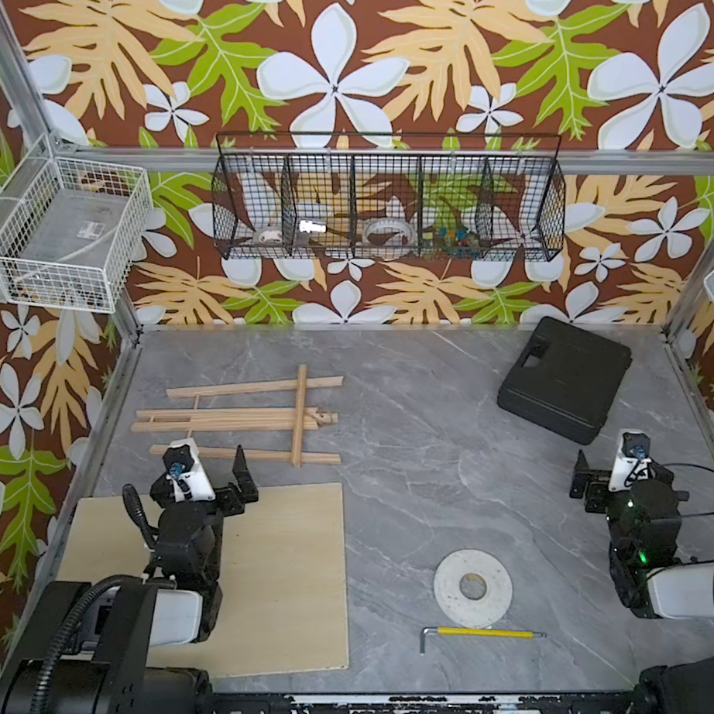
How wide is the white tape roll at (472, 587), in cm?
11.3
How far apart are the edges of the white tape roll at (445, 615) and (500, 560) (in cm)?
12.3
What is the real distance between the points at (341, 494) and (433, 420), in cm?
23.4
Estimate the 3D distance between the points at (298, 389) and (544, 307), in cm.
56.2
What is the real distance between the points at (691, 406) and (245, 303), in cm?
94.5
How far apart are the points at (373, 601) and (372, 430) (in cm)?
31.5
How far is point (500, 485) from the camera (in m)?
0.995
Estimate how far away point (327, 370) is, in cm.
116.1
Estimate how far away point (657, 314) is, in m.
1.252
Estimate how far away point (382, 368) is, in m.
1.173
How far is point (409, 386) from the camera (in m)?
1.138
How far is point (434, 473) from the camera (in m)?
1.014
